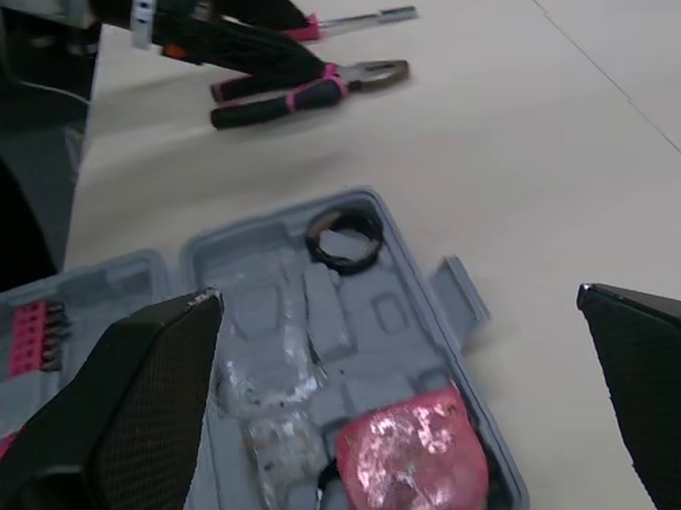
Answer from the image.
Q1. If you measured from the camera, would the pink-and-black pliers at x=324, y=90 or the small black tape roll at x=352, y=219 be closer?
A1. Going with the small black tape roll.

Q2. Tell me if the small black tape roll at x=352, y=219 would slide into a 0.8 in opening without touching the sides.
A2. no

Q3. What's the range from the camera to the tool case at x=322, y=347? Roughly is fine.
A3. 26 cm from the camera.

